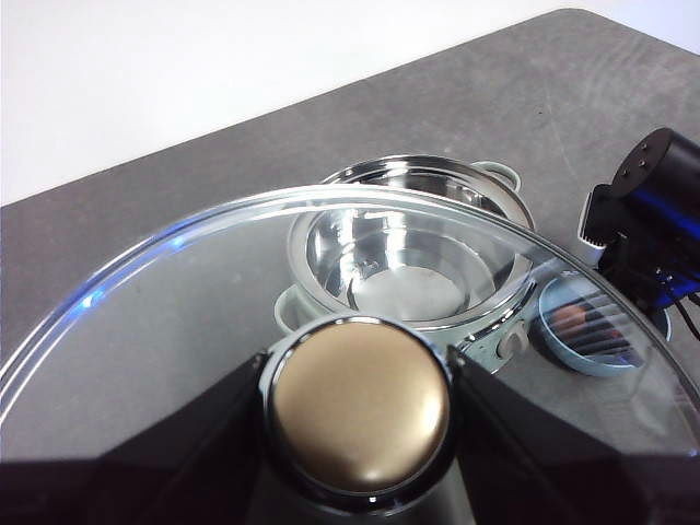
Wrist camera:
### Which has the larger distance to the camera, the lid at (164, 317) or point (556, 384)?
The lid at (164, 317).

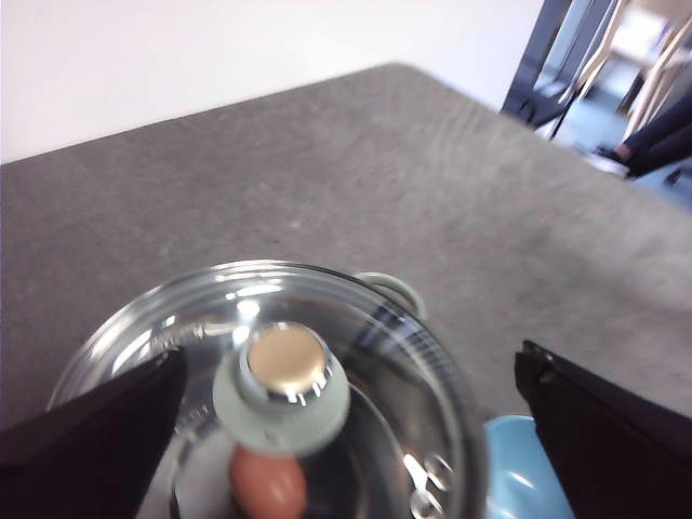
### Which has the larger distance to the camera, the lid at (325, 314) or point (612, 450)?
The lid at (325, 314).

